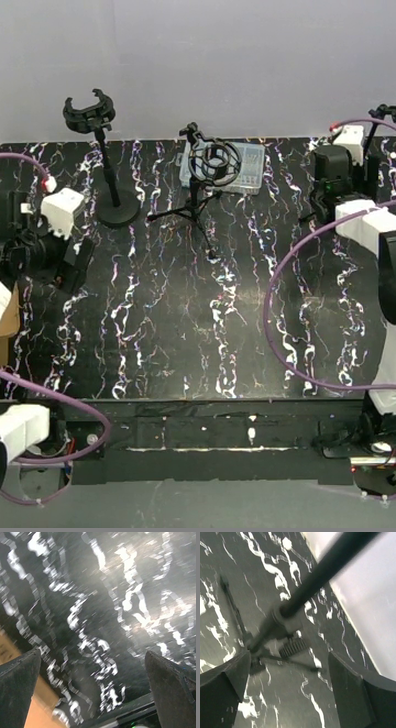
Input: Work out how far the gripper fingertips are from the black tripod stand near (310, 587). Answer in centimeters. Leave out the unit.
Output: 8.0
